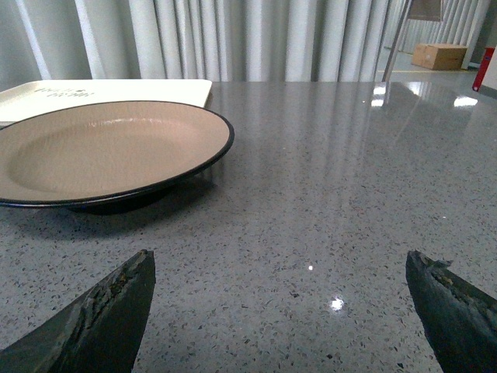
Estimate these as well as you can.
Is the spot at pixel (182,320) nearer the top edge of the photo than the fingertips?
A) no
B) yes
A) no
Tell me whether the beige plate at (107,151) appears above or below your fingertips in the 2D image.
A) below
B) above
B) above
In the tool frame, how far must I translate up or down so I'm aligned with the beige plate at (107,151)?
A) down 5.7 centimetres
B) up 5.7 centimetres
A) down 5.7 centimetres
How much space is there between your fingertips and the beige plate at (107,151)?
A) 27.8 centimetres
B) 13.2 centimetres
A) 27.8 centimetres
